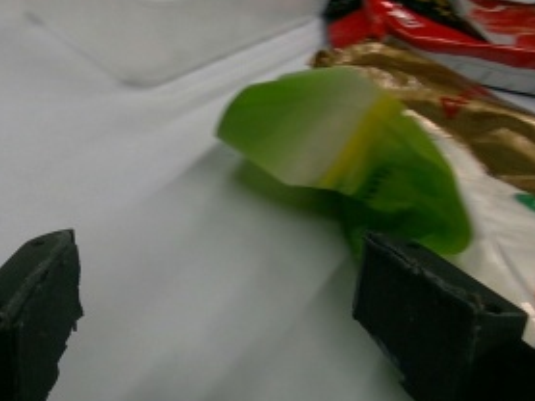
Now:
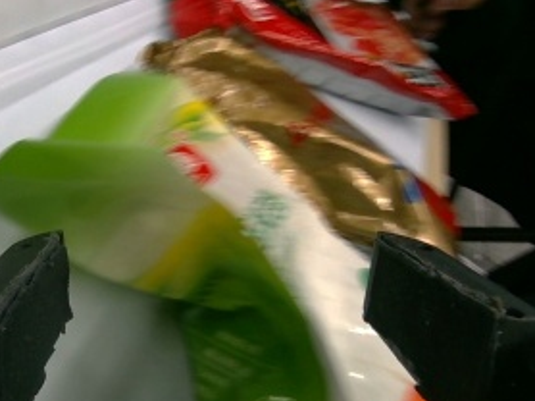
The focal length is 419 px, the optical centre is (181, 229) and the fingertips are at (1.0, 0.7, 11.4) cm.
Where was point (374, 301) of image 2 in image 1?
[492, 168]
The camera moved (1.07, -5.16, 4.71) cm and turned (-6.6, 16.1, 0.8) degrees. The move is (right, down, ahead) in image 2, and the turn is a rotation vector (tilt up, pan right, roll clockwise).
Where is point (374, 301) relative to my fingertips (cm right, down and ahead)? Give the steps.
In image 1: (492, 168)
Lens distortion: small
Corrected for the turn = (492, 168) rotated by (6.6, -16.1, -0.8) degrees = (341, 127)
Parallax in y = 127 - 301 = -174 px
Pixels from centre = 127 - 229 = -102 px
Depth = (focal length * move down - pixels from centre * move ahead) / parallax = (419 * (-5.16) - (-102) * 4.71) / (-174) = (-2162.04 - (-480.42)) / (-174) = -1681.62 / (-174) = 9.7 cm
Right of the camera = (x - centre x) * depth / focal length = (374 - 181) * 9.7 / 419 = 4.5 cm
Down from the camera = (y - centre y) * depth / focal length = (301 - 229) * 9.7 / 419 = 1.7 cm
Offset = (right, down, depth) - fingertips = (4.5, 1.7, 9.7) - (1.0, 0.7, 11.4) = (3.5, 1.0, -1.7) cm
Would the fingertips close on that exact spot? maybe
